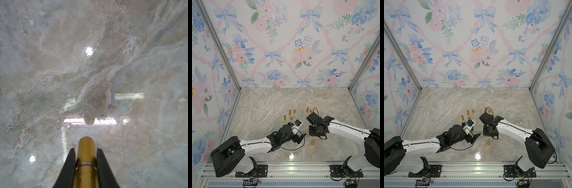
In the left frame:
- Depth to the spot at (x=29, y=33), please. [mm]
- 117 mm
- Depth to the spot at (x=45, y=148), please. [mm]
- 151 mm
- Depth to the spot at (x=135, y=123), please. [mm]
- 139 mm
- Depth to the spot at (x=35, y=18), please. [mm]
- 113 mm
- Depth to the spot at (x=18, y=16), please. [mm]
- 113 mm
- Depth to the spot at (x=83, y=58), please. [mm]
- 122 mm
